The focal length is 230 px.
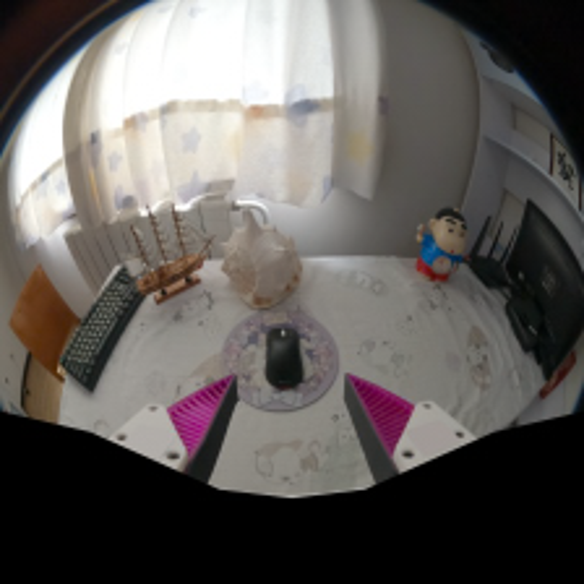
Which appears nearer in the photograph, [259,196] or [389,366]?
[389,366]

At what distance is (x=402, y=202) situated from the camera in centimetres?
75.0

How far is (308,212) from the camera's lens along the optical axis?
2.577 feet

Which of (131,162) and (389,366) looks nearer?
(389,366)

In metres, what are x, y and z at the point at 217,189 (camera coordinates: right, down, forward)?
(-0.256, -0.351, 0.701)

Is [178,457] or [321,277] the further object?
[321,277]

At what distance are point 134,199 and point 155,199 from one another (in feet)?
0.327

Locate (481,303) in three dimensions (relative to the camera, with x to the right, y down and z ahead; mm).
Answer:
(601, 41, 535)

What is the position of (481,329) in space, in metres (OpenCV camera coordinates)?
(0.532, 0.109, 0.466)

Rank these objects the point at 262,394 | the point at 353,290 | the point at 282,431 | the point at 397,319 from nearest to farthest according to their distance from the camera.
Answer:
the point at 282,431
the point at 262,394
the point at 397,319
the point at 353,290

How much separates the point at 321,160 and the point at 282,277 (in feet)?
1.137

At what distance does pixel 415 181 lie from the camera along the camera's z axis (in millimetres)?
684

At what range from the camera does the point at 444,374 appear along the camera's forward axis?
38.9 centimetres

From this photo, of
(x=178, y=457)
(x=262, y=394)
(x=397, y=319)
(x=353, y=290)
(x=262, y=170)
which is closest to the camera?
(x=178, y=457)

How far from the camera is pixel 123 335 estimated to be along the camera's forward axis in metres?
0.415

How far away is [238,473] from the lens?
10.28 inches

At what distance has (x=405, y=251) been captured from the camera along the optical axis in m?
0.915

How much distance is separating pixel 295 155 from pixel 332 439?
0.659m

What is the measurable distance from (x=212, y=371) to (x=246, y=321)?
0.429ft

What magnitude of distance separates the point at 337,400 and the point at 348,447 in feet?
0.298

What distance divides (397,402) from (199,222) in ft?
2.455

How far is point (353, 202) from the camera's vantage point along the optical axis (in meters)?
0.759

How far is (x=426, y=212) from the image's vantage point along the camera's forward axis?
0.775 m
